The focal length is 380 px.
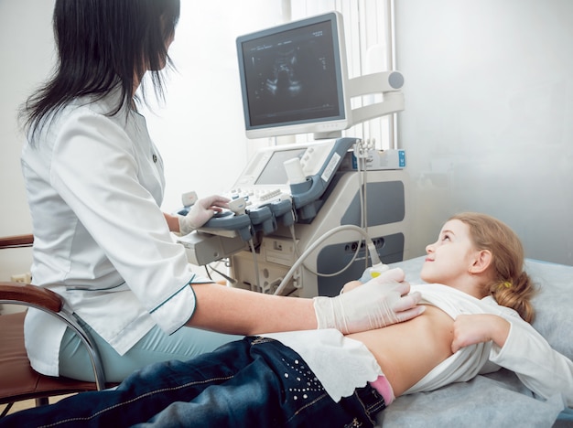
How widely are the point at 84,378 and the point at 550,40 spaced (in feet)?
6.21

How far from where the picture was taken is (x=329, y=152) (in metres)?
1.47

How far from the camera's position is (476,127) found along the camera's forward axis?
1770 mm

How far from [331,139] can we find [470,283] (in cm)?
78

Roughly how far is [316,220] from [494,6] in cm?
121

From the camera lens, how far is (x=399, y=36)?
6.75ft

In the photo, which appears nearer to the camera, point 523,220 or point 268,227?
point 268,227

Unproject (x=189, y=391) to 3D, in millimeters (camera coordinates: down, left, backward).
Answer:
(333, 182, -716)

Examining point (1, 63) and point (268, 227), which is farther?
point (1, 63)

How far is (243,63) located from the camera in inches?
68.4

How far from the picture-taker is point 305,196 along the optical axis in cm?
134

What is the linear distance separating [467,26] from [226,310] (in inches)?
68.3

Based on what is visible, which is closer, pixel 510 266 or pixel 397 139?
pixel 510 266

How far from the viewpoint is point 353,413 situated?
2.30ft

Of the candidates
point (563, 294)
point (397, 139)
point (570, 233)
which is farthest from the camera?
point (397, 139)

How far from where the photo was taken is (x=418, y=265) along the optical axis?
55.6 inches

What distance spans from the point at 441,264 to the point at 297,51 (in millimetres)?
1014

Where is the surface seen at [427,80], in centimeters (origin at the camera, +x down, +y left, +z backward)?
(-69, -72, -196)

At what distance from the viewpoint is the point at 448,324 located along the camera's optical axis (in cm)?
94

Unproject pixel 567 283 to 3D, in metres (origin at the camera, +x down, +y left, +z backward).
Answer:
(0.20, -0.82, -1.12)

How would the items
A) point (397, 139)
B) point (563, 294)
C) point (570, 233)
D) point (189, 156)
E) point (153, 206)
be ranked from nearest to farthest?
point (153, 206), point (563, 294), point (570, 233), point (397, 139), point (189, 156)

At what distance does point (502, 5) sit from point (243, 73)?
1133 millimetres

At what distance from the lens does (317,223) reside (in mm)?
1453
